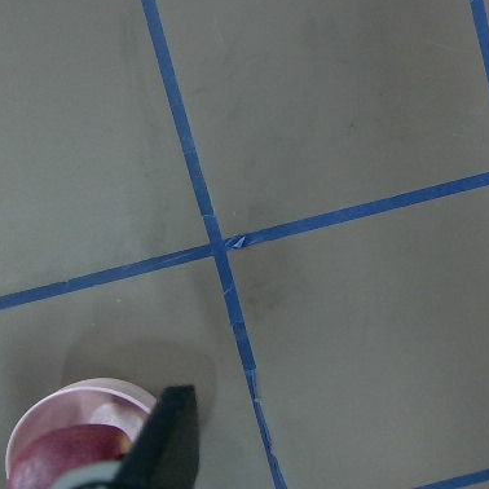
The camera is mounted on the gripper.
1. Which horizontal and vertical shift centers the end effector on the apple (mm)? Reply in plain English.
190 mm to the left and 149 mm down, roughly.
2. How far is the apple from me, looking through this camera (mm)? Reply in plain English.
It's 409 mm away.
